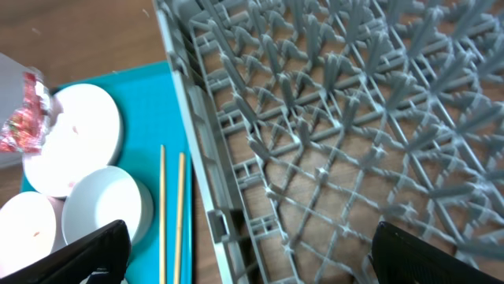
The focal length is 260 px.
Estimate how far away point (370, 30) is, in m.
0.337
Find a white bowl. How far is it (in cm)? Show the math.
Position in the image: (109, 197)
Edges: (64, 205), (152, 204)
Size in pixels = sqrt((152 - 64)^2 + (205 - 204)^2) = 88 px
Physical size: about 11.7 cm
Depth = focal length * physical size / size in pixels = 260 * 11.7 / 88 = 34.6 cm
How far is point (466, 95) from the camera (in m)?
0.276
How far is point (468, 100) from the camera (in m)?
0.279
